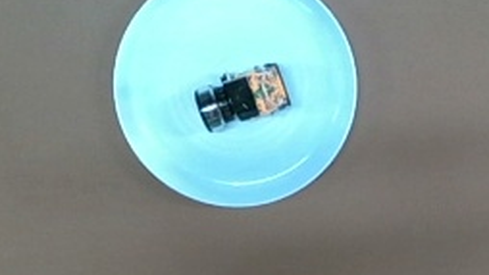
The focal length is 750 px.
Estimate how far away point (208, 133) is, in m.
0.587
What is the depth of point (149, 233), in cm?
61.1
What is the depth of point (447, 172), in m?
0.603
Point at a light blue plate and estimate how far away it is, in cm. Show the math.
Location: (218, 20)
Edge pixels: (114, 86), (355, 86)
Span in pixels = 355 - 114 = 241 px
Real span ≈ 18.3 cm
Depth = focal length × real span / span in pixels = 750 × 18.3 / 241 = 57.0 cm
